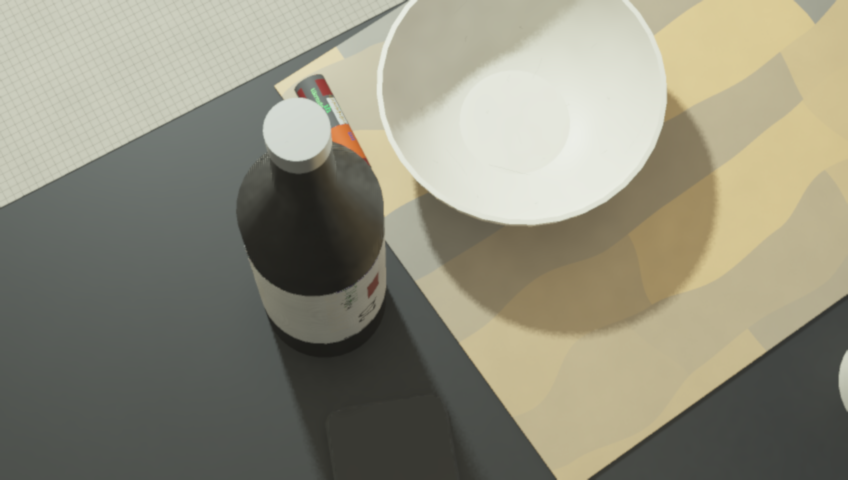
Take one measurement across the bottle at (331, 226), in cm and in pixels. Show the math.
Actual size ≈ 7.4 cm
Edges: (239, 229), (384, 225)
Size in the image = √((384 − 239)² + (229 − 225)²) = 145 px
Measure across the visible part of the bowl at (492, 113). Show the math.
Actual size ≈ 17.1 cm
Edges: (380, 113), (664, 113)
Size in the image = 664 − 380 = 284 px
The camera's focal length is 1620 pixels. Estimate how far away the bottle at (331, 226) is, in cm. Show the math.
Depth = focal length × actual size ÷ size in the image = 1620 × 7.4 ÷ 145 = 82.7 cm
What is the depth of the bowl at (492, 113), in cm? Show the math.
Depth = focal length × actual size ÷ size in the image = 1620 × 17.1 ÷ 284 = 97.5 cm
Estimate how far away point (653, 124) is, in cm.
98.1
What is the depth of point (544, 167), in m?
1.028
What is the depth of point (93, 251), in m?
1.015
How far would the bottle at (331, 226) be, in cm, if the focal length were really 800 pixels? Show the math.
Depth = focal length × actual size ÷ size in the image = 800 × 7.4 ÷ 145 = 40.8 cm
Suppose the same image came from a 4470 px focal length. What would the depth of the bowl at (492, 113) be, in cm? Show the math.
Depth = focal length × actual size ÷ size in the image = 4470 × 17.1 ÷ 284 = 269.1 cm
